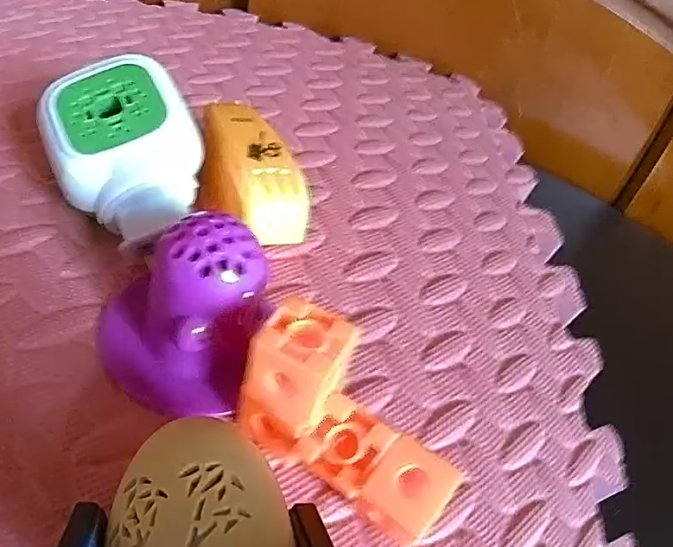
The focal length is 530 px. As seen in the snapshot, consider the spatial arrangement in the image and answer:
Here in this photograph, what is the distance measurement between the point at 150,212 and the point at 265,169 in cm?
4.2

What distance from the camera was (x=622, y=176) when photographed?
0.461 m

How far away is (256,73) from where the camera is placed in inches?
11.94

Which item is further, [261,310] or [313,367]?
[261,310]

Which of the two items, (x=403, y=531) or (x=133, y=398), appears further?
(x=133, y=398)

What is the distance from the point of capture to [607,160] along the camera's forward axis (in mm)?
452

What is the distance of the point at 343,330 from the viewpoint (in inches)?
4.98

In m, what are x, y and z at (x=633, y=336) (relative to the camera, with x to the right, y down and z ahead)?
(0.166, 0.025, 0.259)

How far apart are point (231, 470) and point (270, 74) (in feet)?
0.865

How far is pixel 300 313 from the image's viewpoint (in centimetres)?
12.8

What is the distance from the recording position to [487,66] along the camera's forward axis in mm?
409

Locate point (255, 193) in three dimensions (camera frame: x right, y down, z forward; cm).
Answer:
(-2.6, -2.7, 17.4)

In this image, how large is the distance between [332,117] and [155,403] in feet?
0.655

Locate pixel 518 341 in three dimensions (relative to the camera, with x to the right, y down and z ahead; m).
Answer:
(0.076, 0.025, 0.211)

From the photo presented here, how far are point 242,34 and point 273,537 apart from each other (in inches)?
13.34

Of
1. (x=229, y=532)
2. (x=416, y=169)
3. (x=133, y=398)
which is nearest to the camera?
(x=229, y=532)

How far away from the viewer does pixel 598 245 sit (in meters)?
0.318

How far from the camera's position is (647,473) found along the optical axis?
7.57 inches

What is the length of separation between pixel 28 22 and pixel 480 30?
0.333 meters

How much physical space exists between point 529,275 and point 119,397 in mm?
194

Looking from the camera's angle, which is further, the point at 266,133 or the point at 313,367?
the point at 266,133

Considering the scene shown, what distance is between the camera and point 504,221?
10.73 inches

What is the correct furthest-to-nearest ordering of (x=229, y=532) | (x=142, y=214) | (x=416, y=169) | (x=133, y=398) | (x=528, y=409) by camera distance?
(x=416, y=169) → (x=528, y=409) → (x=142, y=214) → (x=133, y=398) → (x=229, y=532)
